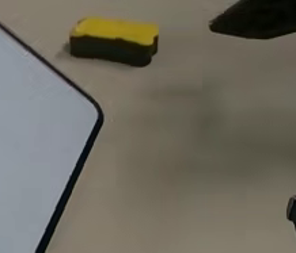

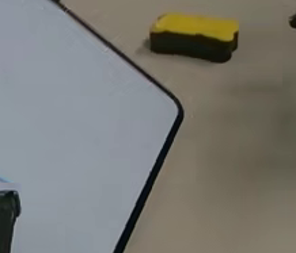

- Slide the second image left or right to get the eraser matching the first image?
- Left.
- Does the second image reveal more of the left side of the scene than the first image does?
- Yes.
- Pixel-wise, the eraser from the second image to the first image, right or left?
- Left.
